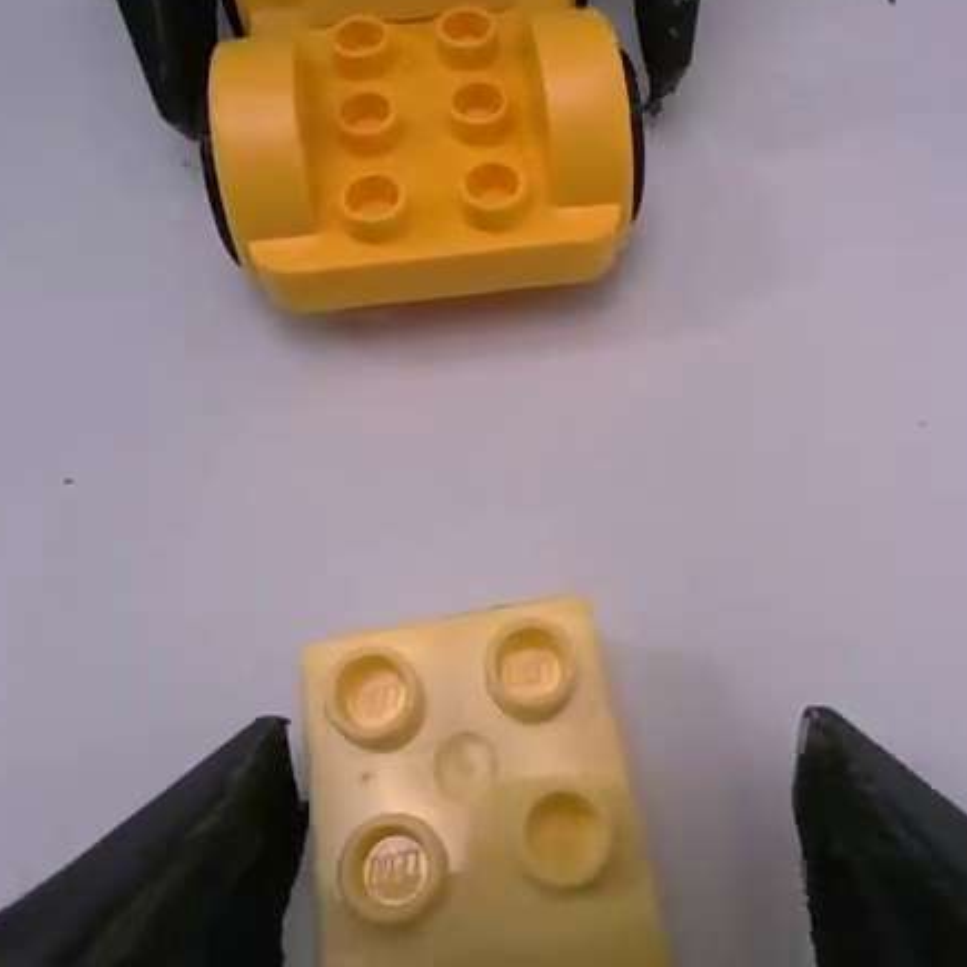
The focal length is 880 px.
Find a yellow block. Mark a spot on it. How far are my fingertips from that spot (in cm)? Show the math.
Where the fingertips would meet: at (549, 763), depth ≈ 9.5 cm
Yellow block: at (479, 843), depth ≈ 8.3 cm
Ahead = object depth - fingertip depth = 8.3 - 9.5 = -1.2 cm
Right of the fingertips ≈ -0.7 cm
Down from the fingertips ≈ 0.3 cm
Total distance = √(ahead² + right² + down²) = √((-1.2)² + (-0.7)² + 0.3²) = 1.4 cm
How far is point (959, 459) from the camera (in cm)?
12.5
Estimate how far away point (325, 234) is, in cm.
11.6
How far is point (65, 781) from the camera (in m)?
0.104
